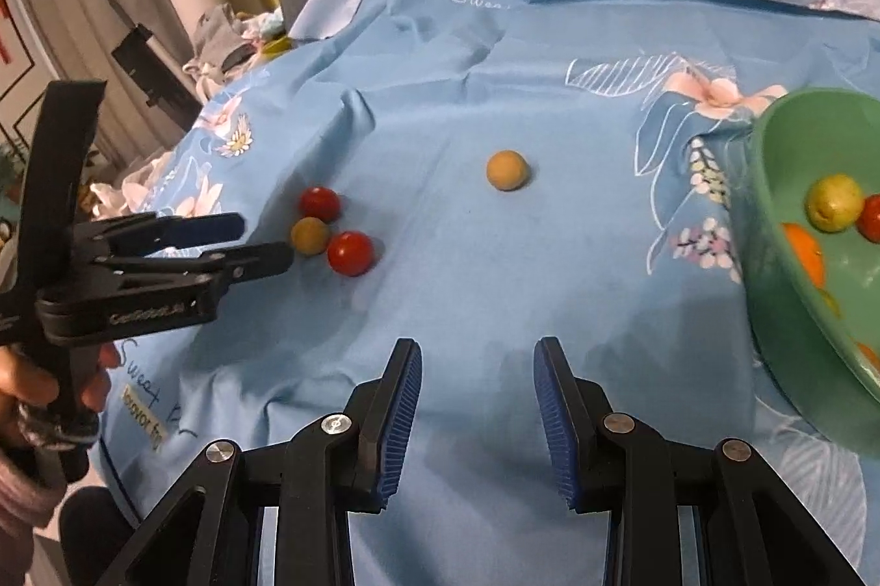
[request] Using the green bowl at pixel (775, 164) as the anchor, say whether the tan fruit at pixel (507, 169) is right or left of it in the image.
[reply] Left.
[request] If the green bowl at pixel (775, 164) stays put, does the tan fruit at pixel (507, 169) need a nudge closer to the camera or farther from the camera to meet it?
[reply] Closer.
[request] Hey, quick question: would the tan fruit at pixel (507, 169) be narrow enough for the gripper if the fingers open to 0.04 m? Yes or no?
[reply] Yes.
